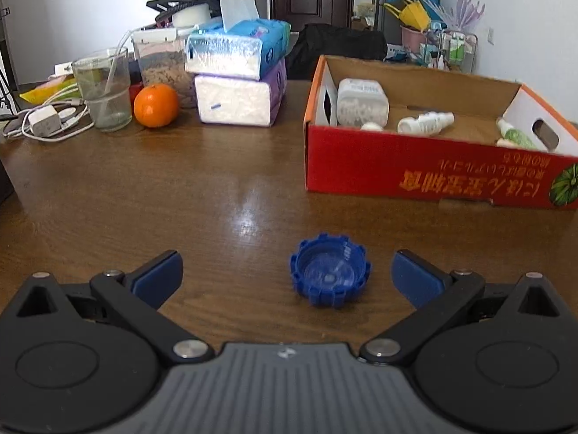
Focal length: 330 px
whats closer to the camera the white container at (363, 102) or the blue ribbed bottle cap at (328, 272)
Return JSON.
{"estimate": "blue ribbed bottle cap"}
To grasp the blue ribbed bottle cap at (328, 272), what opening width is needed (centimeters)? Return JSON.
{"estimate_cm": 5.4}
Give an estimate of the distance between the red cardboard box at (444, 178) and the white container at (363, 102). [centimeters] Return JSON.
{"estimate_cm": 16.3}
